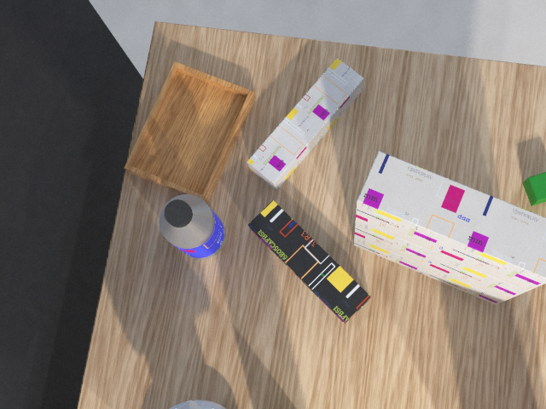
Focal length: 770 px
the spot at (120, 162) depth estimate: 131.8 cm
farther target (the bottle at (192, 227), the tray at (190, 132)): The tray
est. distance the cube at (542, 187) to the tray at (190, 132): 46.5 cm
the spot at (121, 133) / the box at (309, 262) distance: 49.3 cm
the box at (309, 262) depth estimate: 96.1 cm
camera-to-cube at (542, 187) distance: 96.2 cm
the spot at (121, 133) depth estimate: 130.2 cm
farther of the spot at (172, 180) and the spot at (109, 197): The spot at (109, 197)
